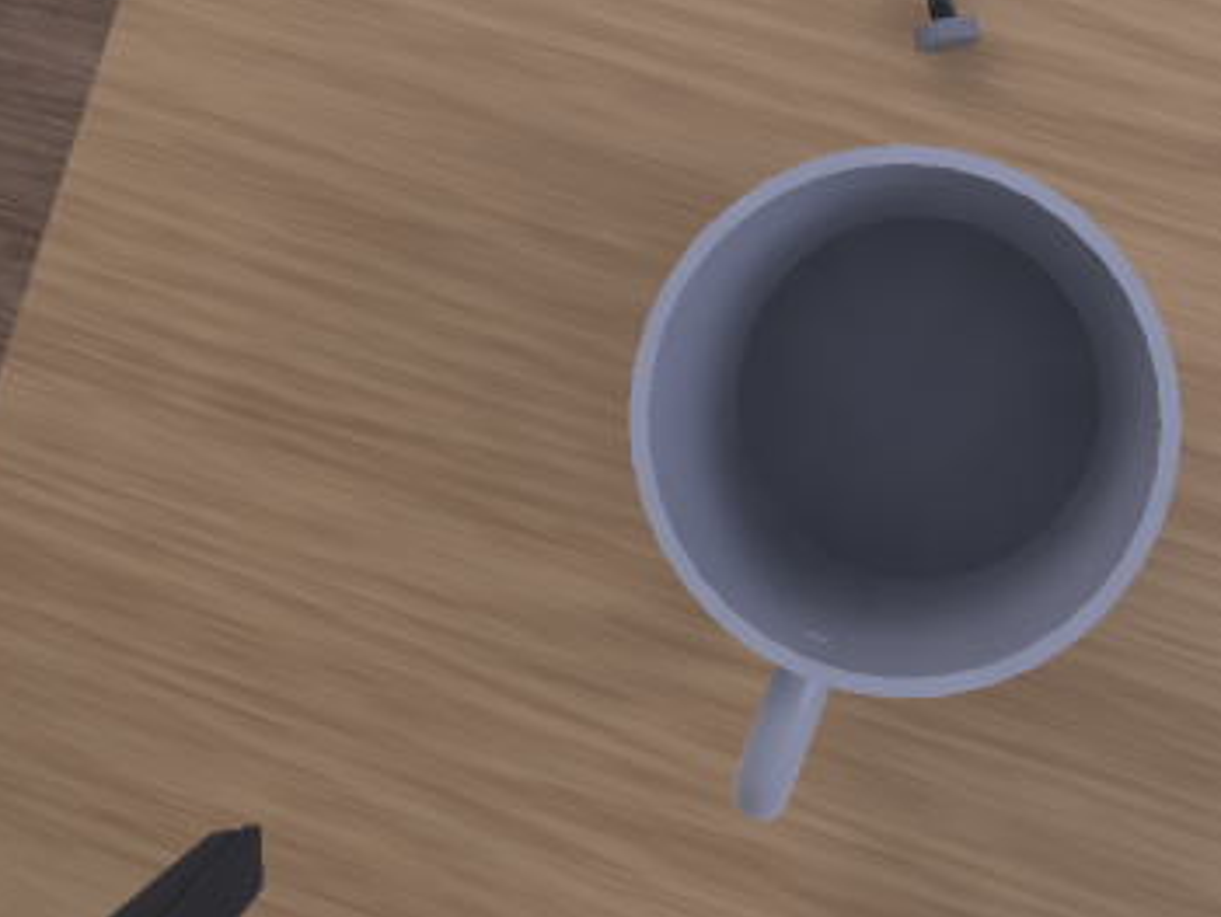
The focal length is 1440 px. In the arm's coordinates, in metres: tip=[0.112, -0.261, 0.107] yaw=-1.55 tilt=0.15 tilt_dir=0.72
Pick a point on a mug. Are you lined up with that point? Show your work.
Mug: at (901, 434)
Where the gripper would land: (912, 524)
Gap right in the image ≈ -0.002 m
Gap up in the image ≈ 0.019 m
Image right, in the arm's axes = (cos(yaw), sin(yaw)) = (cos(-1.55), sin(-1.55)) = (0.021, -1.000)
Image up, in the arm's axes = (-sin(yaw), cos(yaw)) = (1.000, 0.021)
Move = gap right × image right + gap up × image up = -0.002 × (0.021, -1.000) + 0.019 × (1.000, 0.021) = (0.019, 0.002) m
New position = tip + move = (0.112, -0.261) + (0.019, 0.002) = (0.131, -0.259) m
Distance to move = √(0.019² + 0.002²) = 0.019 m
Lined up (within 0.02 m)? 0.019 < 0.02, so yes
